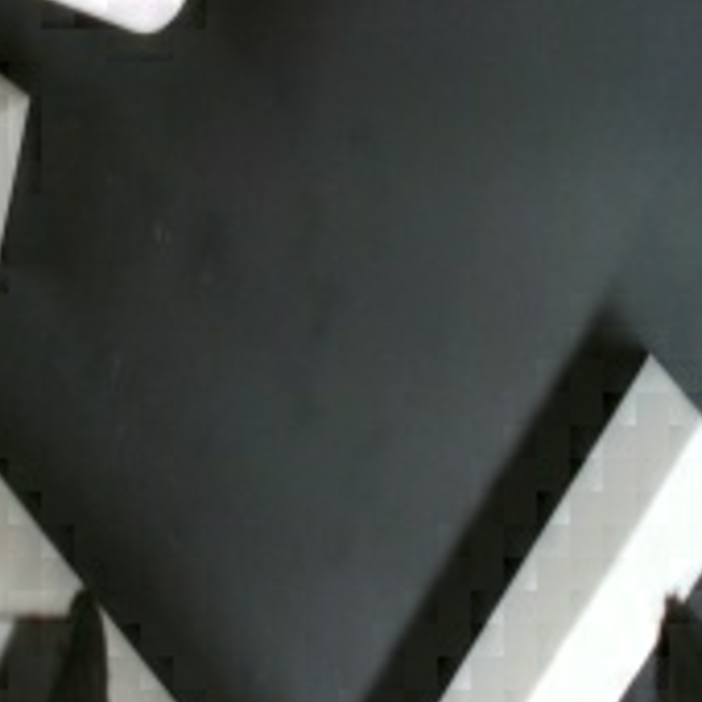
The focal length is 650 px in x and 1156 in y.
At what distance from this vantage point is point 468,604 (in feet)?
0.71

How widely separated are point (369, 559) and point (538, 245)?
7.7cm

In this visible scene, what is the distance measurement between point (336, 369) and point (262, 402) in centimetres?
2.4

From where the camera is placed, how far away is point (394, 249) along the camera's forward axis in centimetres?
19.4

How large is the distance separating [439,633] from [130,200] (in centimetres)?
12.5

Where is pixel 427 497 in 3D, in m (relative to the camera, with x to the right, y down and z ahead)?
(0.024, 0.026, 0.209)

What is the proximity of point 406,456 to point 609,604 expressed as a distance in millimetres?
62

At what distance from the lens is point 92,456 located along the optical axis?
202 mm

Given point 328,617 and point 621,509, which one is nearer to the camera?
point 621,509

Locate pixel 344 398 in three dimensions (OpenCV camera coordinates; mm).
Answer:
(-2, 8, 202)

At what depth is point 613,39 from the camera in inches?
7.33

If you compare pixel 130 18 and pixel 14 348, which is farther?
pixel 14 348

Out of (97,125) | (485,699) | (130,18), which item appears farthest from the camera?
(485,699)

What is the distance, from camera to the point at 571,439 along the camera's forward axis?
0.21m

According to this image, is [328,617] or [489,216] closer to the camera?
[489,216]

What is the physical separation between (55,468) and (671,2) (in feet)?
0.65

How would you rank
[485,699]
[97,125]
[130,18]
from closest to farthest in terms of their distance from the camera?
[130,18] < [97,125] < [485,699]

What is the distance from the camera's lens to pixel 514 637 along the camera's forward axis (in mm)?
205

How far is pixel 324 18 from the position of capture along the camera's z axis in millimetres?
182

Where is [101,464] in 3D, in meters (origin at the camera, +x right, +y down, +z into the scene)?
(-0.077, 0.020, 0.202)

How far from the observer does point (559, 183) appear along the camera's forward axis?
0.633 ft

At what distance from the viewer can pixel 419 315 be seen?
19.8 centimetres

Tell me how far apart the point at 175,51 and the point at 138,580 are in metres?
0.10
